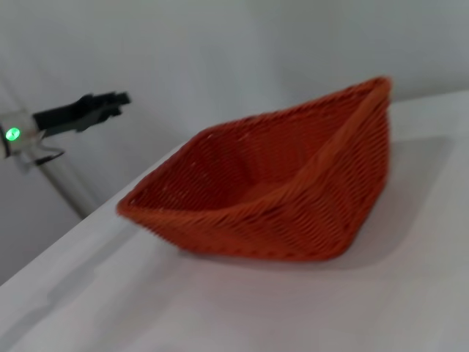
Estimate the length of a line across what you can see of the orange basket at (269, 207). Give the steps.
True size: about 25.7 cm
Opposite edges: (149, 228), (388, 158)
Size in pixels = sqrt((388 - 149)^2 + (228 - 158)^2) = 249 px
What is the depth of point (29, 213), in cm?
171.6
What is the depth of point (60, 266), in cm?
76.2
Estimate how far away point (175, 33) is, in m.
0.844
